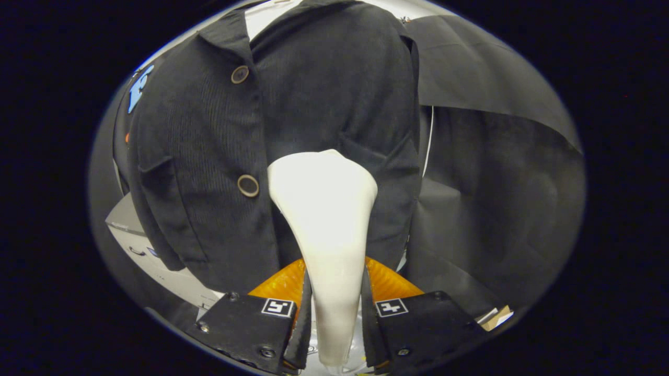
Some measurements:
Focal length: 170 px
**Determine whether the surface at [297, 303] or the surface at [373, 282] is closer to the camera.**
the surface at [297, 303]

**At what distance from the camera does the surface at [301, 301] appear?**
0.075 m, roughly.

**I'd like the distance from the camera to the surface at [262, 298].**
Close to 0.066 m.

**Between the surface at [301, 301] and the surface at [262, 298], what's the distance?**
About 0.023 m.

**Please tell me the depth of the surface at [271, 295] as seen from the camera.**
It's roughly 0.077 m from the lens.

**Distance of the surface at [392, 302] from the lens?**
It's 0.066 m away.

